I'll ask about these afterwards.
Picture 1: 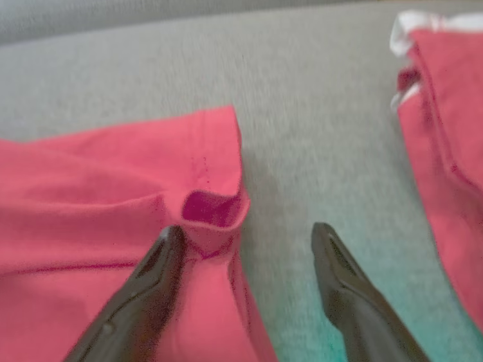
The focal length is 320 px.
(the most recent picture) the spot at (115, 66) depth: 20.1 cm
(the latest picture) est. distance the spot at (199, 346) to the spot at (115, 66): 17.9 cm
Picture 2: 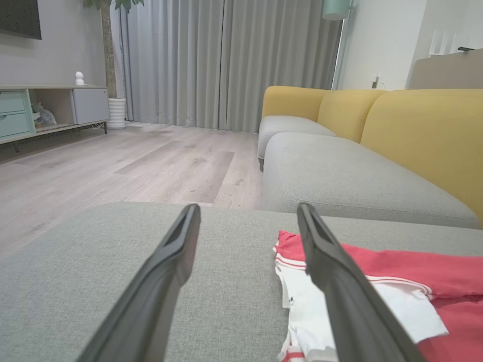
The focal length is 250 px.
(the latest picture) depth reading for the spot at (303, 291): 23.2 cm
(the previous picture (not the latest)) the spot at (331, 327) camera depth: 9.6 cm
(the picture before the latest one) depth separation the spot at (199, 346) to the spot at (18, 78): 12.2 cm
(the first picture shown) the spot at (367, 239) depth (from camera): 11.5 cm
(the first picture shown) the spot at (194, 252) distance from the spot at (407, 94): 10.3 cm
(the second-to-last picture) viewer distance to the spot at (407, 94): 12.9 cm
